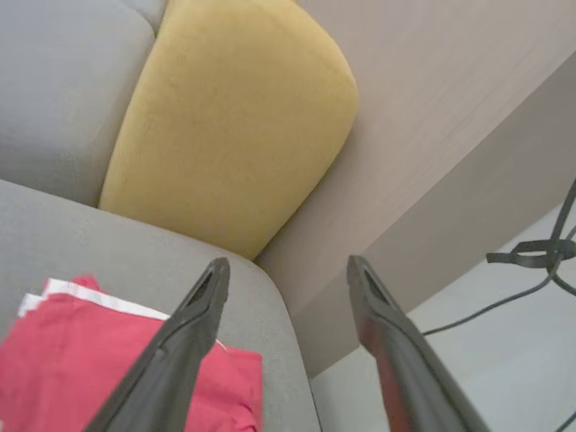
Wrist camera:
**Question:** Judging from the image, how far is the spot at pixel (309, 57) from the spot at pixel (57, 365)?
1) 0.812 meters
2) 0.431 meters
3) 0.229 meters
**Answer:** 2)

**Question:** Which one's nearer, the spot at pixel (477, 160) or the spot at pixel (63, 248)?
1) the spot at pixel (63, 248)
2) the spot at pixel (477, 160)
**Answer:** 1)

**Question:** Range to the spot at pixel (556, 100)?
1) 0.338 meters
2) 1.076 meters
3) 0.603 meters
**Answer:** 1)

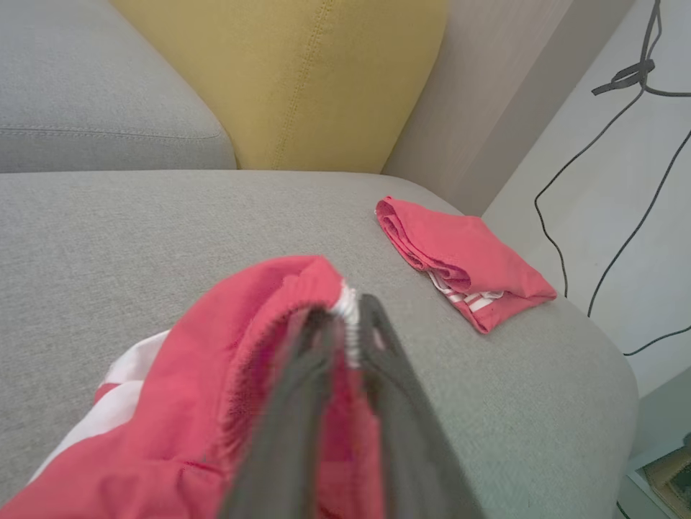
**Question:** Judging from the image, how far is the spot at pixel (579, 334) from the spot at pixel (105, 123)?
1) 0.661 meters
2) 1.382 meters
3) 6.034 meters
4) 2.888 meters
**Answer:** 1)

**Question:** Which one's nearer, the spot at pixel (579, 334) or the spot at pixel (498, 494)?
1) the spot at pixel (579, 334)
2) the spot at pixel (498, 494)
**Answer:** 2)

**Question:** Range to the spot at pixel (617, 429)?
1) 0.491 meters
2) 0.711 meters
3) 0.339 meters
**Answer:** 3)

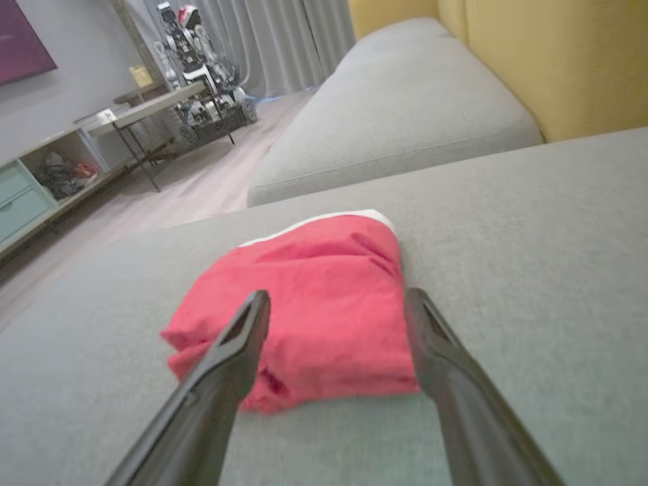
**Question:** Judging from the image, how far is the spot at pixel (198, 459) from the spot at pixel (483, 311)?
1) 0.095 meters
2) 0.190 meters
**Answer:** 2)

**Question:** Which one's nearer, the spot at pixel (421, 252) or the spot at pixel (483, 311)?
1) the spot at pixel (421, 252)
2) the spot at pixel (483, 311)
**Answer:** 2)

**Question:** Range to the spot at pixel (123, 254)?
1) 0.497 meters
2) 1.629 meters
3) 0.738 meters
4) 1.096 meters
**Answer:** 1)

